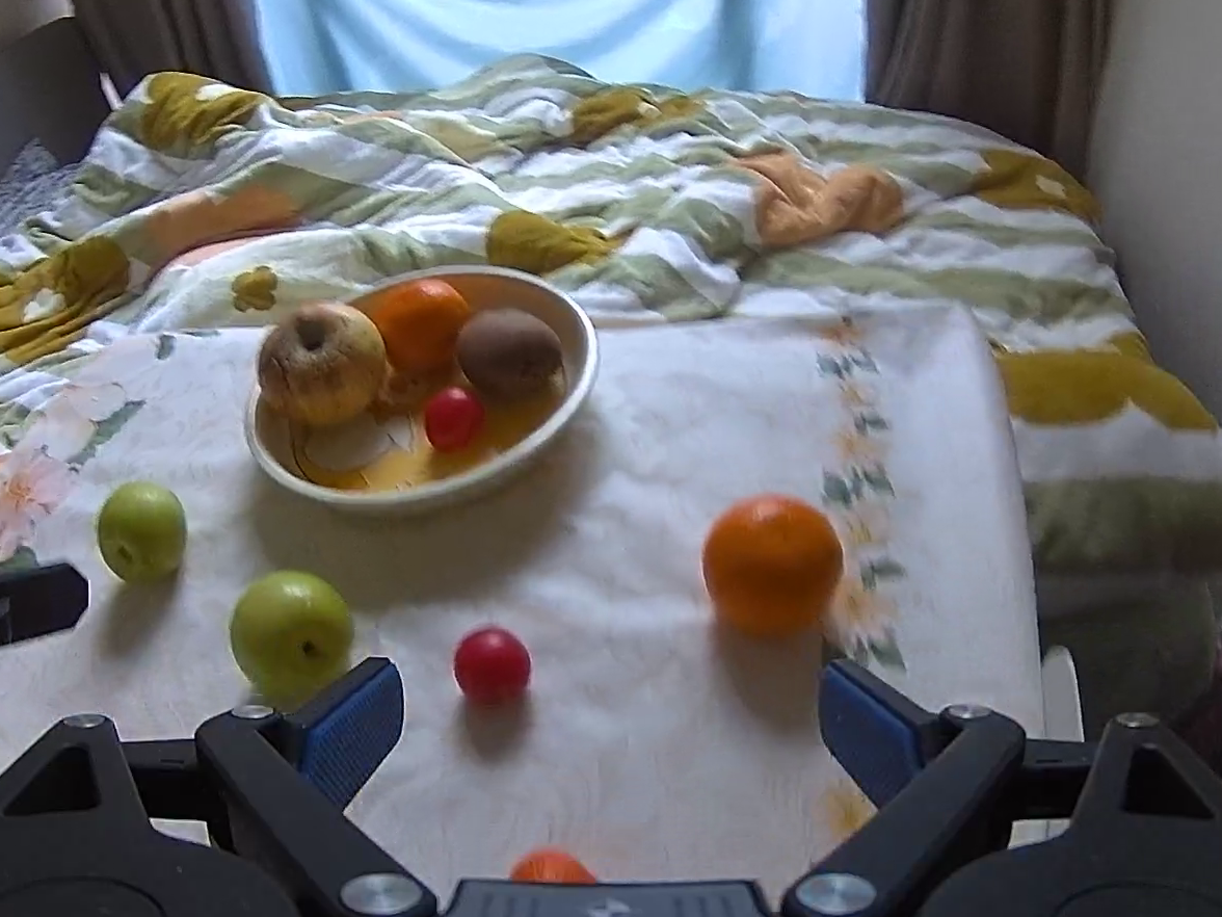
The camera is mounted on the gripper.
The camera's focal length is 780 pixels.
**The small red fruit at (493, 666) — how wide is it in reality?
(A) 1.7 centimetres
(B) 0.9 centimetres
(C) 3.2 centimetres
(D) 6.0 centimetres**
(C) 3.2 centimetres

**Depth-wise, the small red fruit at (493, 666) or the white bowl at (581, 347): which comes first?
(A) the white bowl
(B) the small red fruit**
(B) the small red fruit

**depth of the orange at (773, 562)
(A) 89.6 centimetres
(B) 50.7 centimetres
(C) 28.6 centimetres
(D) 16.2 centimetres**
(C) 28.6 centimetres

